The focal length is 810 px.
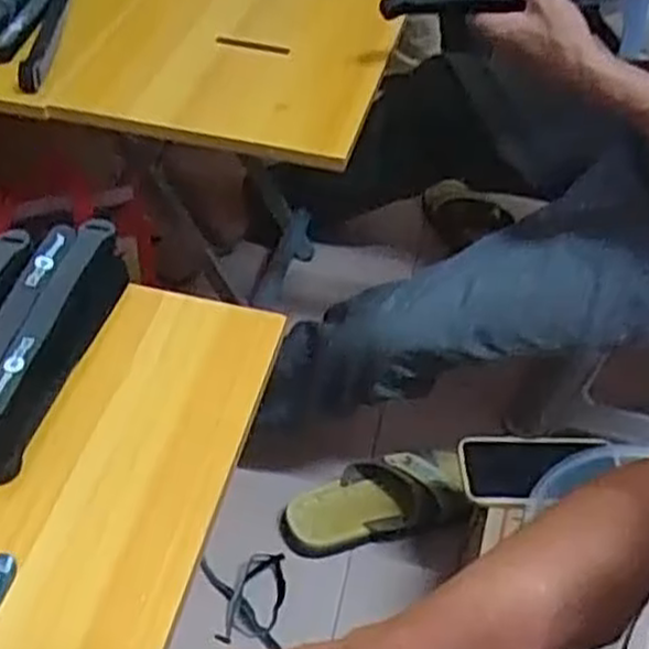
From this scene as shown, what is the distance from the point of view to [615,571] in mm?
336

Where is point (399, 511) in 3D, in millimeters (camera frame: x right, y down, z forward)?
(92, 236, 1026)

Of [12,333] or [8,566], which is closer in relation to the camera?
[8,566]

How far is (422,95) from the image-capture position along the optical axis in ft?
3.642

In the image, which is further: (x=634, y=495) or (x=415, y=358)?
(x=415, y=358)

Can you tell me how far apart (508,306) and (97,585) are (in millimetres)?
547

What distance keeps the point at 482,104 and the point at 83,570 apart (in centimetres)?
87.9

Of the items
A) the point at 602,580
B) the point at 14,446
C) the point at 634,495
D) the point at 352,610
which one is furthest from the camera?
the point at 352,610

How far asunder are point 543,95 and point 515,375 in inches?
13.30

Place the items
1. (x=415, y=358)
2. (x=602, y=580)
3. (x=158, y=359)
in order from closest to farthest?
(x=602, y=580) → (x=158, y=359) → (x=415, y=358)

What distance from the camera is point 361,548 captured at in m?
1.006

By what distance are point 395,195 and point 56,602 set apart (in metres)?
0.999

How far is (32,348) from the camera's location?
20.24 inches

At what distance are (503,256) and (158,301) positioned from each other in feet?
1.434

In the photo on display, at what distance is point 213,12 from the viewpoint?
1.027 m

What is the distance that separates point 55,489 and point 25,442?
0.036 m

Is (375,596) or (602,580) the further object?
(375,596)

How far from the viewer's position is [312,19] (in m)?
1.036

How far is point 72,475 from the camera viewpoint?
48.5 centimetres

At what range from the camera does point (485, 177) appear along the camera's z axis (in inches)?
51.10

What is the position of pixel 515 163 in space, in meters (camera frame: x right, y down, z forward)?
(0.282, -0.240, 1.276)

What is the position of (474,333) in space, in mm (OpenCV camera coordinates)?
(150, 10, 849)

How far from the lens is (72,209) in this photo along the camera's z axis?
3.325ft
